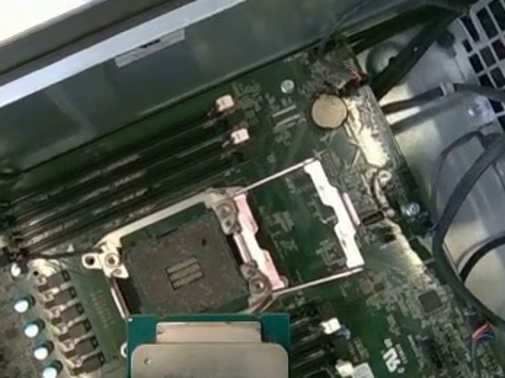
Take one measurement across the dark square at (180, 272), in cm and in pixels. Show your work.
Actual span ≈ 5.8 cm
Edge pixels: (136, 291), (232, 252)
Span in the image = √((232 − 136)² + (291 − 252)²) = 104 px
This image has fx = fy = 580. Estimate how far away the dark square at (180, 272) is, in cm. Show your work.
Depth = focal length × actual span ÷ span in the image = 580 × 5.8 ÷ 104 = 32.3 cm
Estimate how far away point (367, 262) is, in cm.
33.0
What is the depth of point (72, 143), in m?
0.338
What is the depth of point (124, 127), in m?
0.339
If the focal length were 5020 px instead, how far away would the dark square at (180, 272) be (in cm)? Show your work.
Depth = focal length × actual span ÷ span in the image = 5020 × 5.8 ÷ 104 = 280.0 cm
